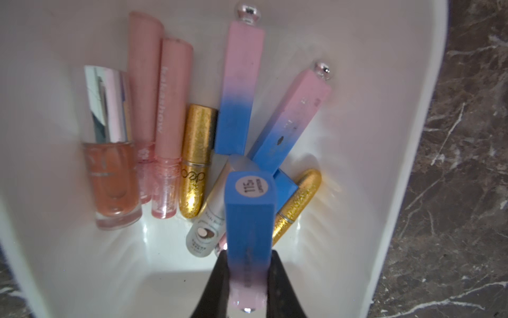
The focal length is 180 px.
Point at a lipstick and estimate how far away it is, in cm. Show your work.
Position in the image: (177, 50)
Opposite edges: (161, 218), (178, 39)
Span in pixels = sqrt((178 - 161)^2 + (218 - 39)^2) = 180 px
True span ≈ 10.4 cm
Depth = focal length * true span / span in pixels = 180 * 10.4 / 180 = 10.4 cm
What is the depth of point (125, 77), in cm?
9.0
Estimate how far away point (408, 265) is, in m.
0.21
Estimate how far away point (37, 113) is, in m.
0.07
